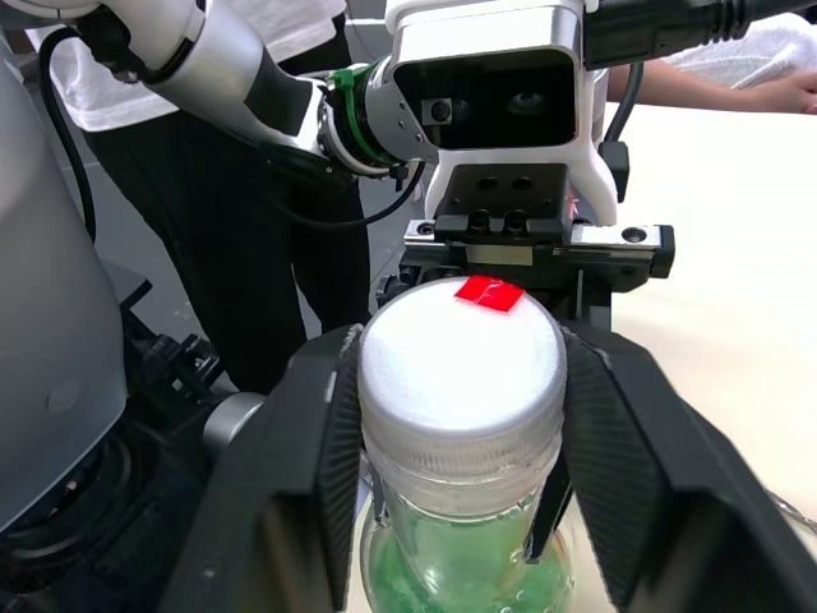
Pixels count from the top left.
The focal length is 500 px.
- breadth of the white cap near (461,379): 3.4 centimeters
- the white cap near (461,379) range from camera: 8.3 centimeters
